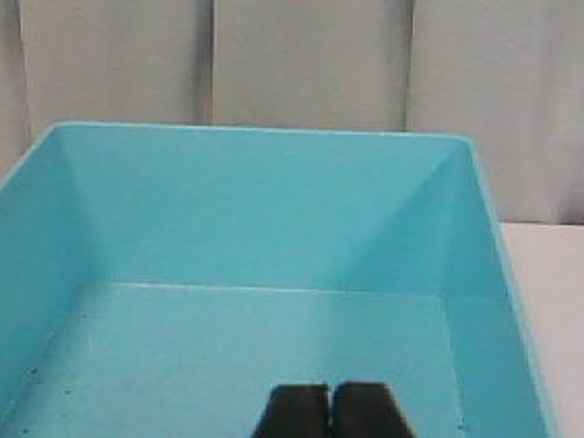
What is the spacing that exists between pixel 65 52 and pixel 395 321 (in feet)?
0.92

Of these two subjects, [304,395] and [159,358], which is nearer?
[304,395]

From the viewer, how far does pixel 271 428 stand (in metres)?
0.10

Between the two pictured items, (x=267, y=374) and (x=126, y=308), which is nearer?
(x=267, y=374)

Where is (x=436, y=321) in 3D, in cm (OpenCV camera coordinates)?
(8.1, 5.8, 57.0)

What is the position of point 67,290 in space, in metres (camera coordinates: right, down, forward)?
(-0.127, 0.040, 0.579)

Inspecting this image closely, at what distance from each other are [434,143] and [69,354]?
227 mm

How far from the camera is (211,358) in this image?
1.757 feet

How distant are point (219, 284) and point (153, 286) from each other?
0.04 m

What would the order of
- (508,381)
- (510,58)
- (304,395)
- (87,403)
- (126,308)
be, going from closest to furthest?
(304,395)
(508,381)
(87,403)
(126,308)
(510,58)

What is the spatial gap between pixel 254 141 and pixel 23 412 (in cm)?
18.8

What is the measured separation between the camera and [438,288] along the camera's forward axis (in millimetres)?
591

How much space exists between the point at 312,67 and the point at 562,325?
22.5cm

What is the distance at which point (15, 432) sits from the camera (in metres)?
0.48

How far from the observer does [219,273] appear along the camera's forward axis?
60.2 cm

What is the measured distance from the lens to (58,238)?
56.8 centimetres

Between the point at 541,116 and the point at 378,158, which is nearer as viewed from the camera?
the point at 378,158

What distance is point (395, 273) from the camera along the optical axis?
59.5 cm

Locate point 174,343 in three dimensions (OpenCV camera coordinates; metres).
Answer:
(-0.063, 0.067, 0.548)

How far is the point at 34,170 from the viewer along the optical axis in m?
0.53

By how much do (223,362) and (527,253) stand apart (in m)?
0.23

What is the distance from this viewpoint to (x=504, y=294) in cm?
41.2

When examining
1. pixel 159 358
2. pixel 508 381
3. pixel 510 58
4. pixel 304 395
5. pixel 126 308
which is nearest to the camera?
pixel 304 395
